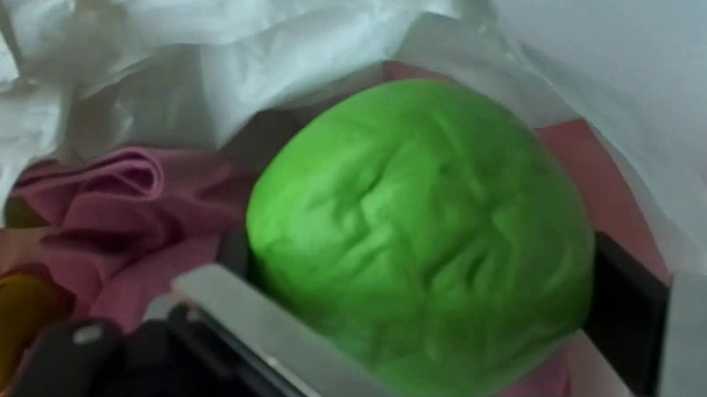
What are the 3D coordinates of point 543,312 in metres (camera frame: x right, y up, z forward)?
(0.037, -0.022, 0.132)

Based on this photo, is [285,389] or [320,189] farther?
[320,189]

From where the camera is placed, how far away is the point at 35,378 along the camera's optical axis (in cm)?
9.0

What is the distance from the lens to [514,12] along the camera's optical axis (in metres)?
0.242

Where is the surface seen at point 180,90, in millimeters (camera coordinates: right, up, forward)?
(-57, 36, 207)

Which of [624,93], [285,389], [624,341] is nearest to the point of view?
[285,389]

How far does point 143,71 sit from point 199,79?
0.058 feet

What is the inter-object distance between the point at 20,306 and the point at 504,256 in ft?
0.771

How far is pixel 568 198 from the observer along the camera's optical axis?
5.46 inches

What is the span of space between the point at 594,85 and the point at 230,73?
0.128 meters

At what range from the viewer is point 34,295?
0.943 ft

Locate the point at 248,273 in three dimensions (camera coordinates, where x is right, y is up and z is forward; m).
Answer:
(-0.022, -0.016, 0.135)

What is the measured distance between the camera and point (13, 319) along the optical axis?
27.4 centimetres

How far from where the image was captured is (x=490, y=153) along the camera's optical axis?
13.4 centimetres

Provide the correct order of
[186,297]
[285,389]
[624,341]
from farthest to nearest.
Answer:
[624,341] > [186,297] > [285,389]

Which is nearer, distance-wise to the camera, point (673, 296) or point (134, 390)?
point (134, 390)

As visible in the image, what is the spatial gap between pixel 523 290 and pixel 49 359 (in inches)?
3.38

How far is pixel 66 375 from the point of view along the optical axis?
91mm

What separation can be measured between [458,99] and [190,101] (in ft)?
0.337

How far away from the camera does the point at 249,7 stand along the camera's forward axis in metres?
0.181

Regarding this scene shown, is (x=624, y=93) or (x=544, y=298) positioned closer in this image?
(x=544, y=298)

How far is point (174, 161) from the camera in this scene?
0.208 m
